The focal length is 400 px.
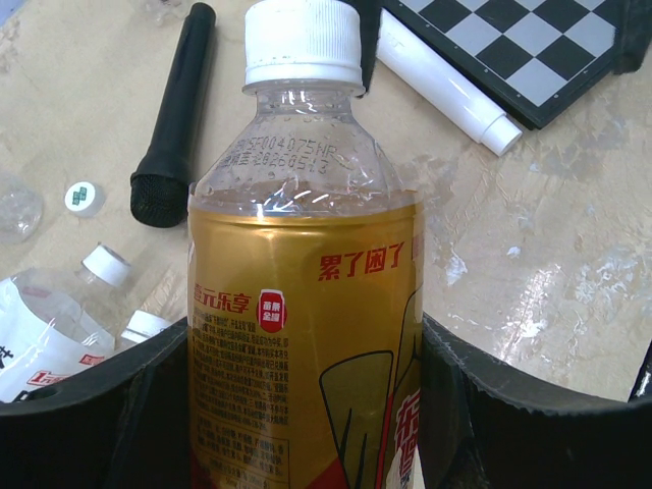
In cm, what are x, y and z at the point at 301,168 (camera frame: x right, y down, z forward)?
(-0.7, -1.8, 8.9)

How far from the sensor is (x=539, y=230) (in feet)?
1.009

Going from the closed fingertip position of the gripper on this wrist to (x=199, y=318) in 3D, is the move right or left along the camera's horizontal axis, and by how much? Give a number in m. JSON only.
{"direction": "left", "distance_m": 0.024}

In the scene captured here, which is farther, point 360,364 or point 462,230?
point 462,230

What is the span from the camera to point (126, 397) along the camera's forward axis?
78 mm

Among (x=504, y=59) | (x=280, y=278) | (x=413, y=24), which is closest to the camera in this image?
(x=280, y=278)

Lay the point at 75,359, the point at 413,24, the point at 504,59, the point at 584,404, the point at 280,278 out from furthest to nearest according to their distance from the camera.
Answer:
the point at 413,24 > the point at 504,59 > the point at 75,359 > the point at 280,278 > the point at 584,404

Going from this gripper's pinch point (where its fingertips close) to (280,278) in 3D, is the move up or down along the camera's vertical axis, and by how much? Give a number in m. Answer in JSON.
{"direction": "up", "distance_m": 0.018}

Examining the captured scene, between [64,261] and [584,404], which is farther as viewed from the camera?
[64,261]

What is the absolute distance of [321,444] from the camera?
0.092m

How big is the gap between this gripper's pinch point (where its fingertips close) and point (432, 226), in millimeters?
195

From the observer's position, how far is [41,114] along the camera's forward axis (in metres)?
0.398

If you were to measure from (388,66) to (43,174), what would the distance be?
340mm

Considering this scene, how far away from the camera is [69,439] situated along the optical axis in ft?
0.200

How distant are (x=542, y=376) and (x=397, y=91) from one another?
263mm

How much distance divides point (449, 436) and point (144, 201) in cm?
28.8

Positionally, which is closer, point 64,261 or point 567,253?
point 567,253

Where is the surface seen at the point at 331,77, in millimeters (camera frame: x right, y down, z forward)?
(0, -40, 94)

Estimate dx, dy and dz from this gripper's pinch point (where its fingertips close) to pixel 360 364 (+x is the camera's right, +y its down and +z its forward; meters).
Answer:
(0.014, 0.002, -0.057)

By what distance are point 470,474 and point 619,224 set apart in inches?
11.92

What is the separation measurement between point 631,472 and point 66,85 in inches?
20.29

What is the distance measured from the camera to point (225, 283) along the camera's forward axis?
0.289 feet

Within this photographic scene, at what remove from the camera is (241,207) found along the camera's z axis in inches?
3.39

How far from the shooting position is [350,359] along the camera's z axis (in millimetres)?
90

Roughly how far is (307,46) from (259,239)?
0.046 meters

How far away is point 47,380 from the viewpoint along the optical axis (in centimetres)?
24.7

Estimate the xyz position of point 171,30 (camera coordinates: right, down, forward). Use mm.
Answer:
(-170, -231, 416)
